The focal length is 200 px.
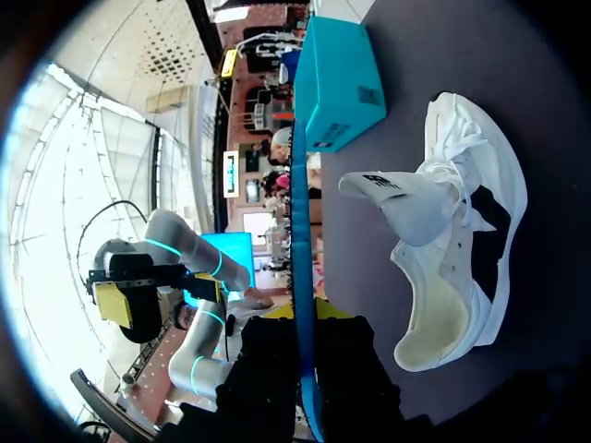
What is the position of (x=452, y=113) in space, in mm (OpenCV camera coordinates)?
(129, -103, 116)

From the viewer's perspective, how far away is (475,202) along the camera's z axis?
11.4 cm

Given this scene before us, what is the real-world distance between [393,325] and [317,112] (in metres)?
0.454

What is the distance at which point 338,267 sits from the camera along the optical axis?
725 mm

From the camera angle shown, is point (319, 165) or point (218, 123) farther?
point (218, 123)

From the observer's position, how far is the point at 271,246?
5.106 m

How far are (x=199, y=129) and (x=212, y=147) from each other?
958 mm

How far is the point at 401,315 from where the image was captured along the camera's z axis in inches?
12.65

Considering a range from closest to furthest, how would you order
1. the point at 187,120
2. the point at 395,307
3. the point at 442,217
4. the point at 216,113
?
the point at 442,217
the point at 395,307
the point at 187,120
the point at 216,113

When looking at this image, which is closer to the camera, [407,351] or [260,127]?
[407,351]

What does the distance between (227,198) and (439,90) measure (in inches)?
259.26

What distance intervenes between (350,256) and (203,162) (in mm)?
6586

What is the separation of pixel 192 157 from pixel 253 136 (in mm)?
2166

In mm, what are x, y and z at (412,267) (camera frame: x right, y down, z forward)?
(98, 38, 163)

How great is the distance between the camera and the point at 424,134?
0.233 meters

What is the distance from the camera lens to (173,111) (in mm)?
4088

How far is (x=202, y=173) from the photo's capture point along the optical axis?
5.504 metres

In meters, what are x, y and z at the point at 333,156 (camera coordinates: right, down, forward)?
(0.093, -0.260, 0.679)

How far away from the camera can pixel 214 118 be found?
18.133ft

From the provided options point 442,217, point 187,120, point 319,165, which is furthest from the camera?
point 187,120

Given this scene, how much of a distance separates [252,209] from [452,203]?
6.221 metres

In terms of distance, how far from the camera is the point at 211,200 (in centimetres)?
592.9

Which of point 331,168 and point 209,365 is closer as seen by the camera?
point 209,365
